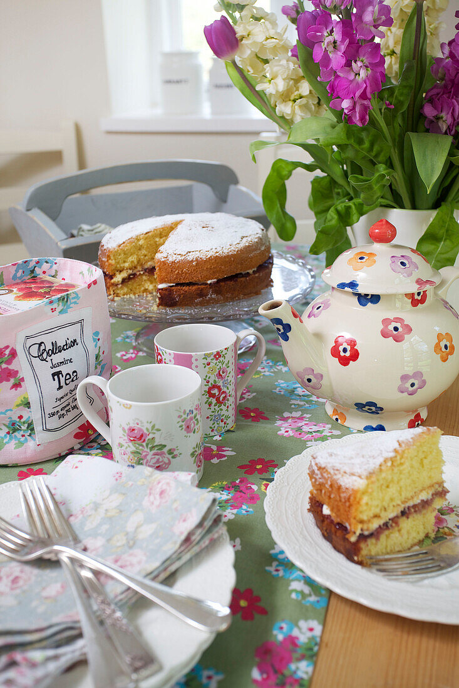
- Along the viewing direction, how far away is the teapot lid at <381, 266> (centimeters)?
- It's roughly 75.1 cm from the lens.
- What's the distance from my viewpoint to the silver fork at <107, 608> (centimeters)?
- Looks like 55.8 cm.
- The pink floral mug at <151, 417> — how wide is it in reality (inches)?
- Around 4.4 in, I'd say.
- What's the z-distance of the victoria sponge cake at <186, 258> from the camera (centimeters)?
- Approximately 105.8 cm.
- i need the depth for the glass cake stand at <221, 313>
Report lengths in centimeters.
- About 93.4 cm from the camera.
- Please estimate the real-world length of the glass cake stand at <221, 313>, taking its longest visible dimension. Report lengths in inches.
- I make the glass cake stand at <221, 313> about 9.4 in.
